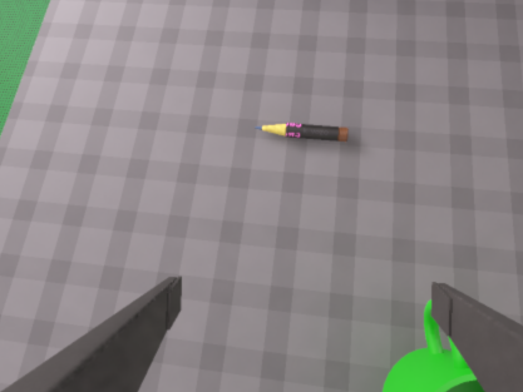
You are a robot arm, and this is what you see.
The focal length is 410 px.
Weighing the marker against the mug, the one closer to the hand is the mug.
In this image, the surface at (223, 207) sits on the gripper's left.
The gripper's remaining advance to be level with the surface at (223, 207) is 21.0 cm.
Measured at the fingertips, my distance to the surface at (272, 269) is 19.6 cm.
